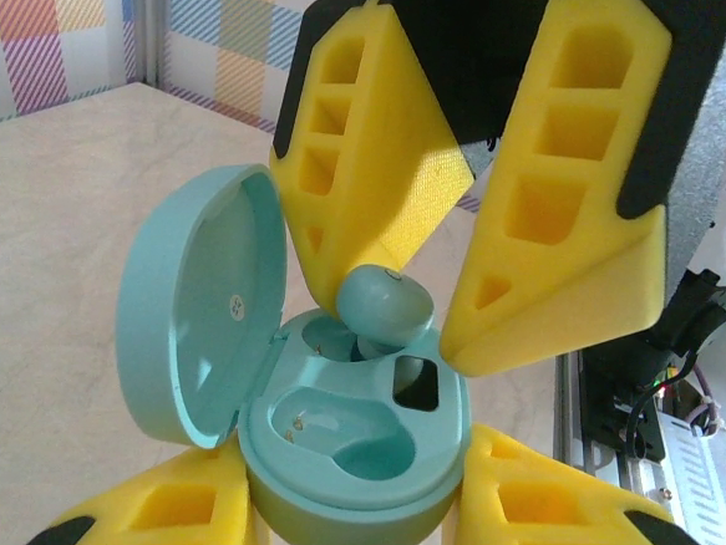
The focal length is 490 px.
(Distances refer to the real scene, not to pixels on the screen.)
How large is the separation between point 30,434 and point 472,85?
1.106ft

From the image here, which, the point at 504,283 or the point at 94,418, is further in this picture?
the point at 94,418

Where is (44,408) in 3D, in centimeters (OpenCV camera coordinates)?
(-21.4, 9.2, 32.1)

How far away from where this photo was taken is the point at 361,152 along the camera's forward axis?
3.80 inches

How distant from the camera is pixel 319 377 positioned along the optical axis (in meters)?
0.088

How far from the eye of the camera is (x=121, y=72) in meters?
0.790

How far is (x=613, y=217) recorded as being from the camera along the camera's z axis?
2.63 inches

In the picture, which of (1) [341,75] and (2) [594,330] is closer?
(2) [594,330]

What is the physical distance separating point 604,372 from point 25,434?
48.3 centimetres

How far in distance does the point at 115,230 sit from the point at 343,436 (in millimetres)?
474

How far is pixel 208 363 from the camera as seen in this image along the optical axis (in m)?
0.084

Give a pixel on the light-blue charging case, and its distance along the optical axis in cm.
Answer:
(335,474), 6.9 cm

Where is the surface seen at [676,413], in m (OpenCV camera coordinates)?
(0.311, 0.140, 0.485)

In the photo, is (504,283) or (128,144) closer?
(504,283)

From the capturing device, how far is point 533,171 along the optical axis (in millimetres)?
74

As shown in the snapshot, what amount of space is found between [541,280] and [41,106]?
0.795 meters

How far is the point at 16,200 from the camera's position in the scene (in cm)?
48.0

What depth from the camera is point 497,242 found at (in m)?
0.076
